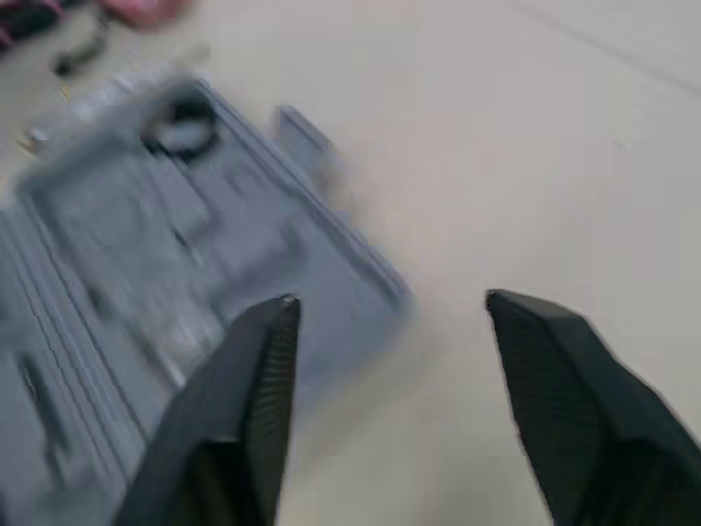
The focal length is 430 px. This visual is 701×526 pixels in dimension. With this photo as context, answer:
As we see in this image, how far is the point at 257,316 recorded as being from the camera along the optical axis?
80 millimetres

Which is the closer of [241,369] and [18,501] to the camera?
[241,369]

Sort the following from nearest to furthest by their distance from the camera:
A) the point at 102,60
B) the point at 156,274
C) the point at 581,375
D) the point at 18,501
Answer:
1. the point at 581,375
2. the point at 18,501
3. the point at 156,274
4. the point at 102,60

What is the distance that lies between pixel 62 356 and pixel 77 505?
6.3 centimetres

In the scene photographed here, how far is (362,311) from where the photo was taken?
0.185 metres

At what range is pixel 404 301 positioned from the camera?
176 millimetres

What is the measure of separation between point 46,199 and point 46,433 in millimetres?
130

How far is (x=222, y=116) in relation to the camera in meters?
0.247

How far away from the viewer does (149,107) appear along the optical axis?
25.4cm

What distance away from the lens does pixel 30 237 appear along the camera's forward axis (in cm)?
22.5

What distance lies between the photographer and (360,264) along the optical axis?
19.4 centimetres

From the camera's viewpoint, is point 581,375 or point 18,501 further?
point 18,501

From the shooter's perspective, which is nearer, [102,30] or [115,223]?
[115,223]

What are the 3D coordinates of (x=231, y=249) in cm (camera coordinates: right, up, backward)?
(-5.9, 0.8, -21.2)

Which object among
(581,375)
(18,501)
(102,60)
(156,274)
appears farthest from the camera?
(102,60)

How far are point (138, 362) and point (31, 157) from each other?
0.614ft

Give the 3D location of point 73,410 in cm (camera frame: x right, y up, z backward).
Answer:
(-11.8, -6.1, -18.1)

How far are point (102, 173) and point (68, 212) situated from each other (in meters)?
0.031

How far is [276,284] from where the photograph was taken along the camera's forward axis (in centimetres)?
20.1

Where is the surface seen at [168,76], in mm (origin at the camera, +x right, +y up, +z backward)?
(-128, 133, -297)

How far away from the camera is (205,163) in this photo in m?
0.241

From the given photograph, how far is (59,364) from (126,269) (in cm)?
5.2

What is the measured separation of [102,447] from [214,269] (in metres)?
0.088
